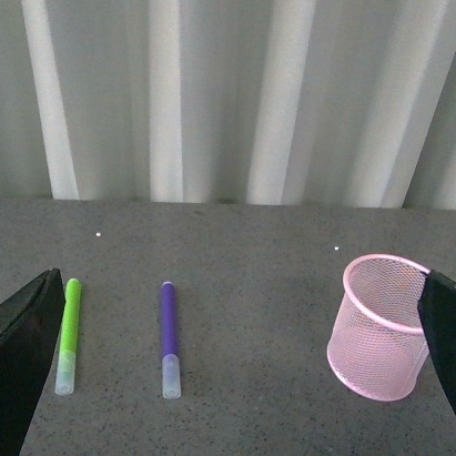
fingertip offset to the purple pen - 0.04 meters to the left, 0.26 meters down, 0.24 meters forward
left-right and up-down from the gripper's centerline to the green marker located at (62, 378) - 0.13 meters to the left, 0.26 meters down
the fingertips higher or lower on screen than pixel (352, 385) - higher
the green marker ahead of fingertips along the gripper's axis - 0.18 meters
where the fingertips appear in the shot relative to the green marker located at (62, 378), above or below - above
